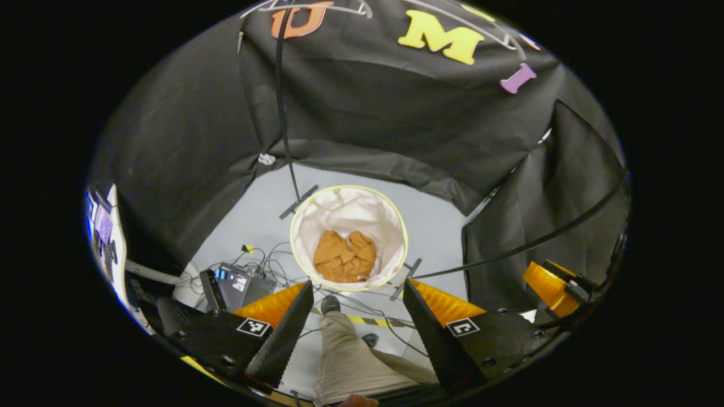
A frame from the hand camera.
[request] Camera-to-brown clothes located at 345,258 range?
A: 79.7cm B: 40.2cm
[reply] A
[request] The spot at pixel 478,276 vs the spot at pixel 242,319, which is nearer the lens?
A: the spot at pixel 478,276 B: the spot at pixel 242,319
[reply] B
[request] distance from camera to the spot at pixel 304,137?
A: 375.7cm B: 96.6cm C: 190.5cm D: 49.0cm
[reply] B
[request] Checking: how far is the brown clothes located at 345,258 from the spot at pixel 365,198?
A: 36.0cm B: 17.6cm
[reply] A
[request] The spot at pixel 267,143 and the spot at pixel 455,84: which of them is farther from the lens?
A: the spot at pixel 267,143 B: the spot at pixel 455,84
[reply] A
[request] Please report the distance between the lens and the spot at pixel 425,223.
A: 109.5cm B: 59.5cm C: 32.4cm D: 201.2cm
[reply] A
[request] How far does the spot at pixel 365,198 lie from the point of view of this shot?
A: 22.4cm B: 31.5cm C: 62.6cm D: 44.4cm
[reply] C
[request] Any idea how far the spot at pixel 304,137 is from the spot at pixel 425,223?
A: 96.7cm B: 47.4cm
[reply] A
